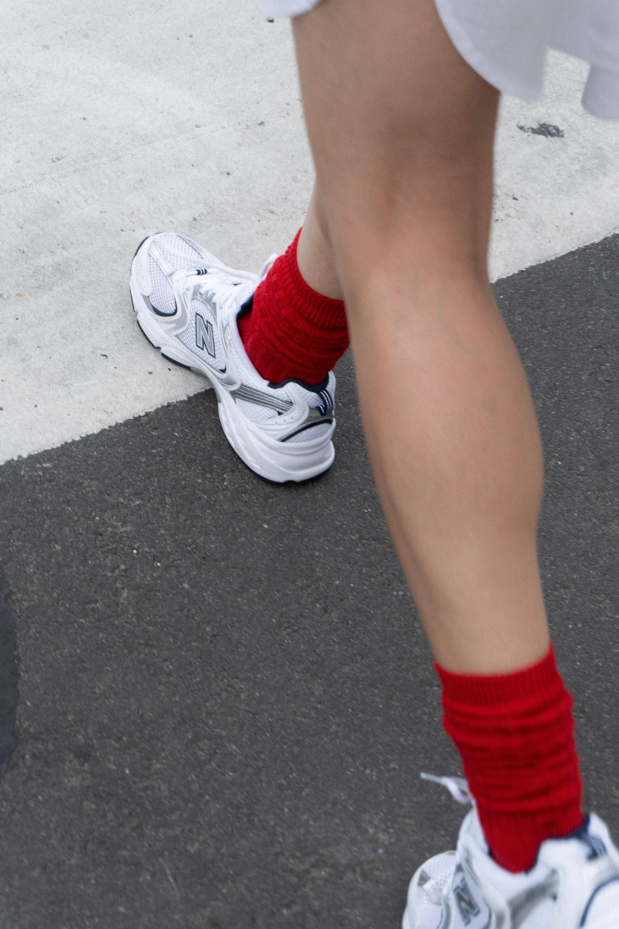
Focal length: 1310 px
<question>As seen in the photo, which lies farther from the camera: the sneaker's rubber sole at column 234, row 420 or the red ribbed sock at column 517, row 756?
[a] the sneaker's rubber sole
[b] the red ribbed sock</question>
<answer>a</answer>
<question>What's the camera's distance to the new balance sneaker at column 218, row 353?
[a] 233.3 cm
[b] 117.9 cm</question>
<answer>b</answer>
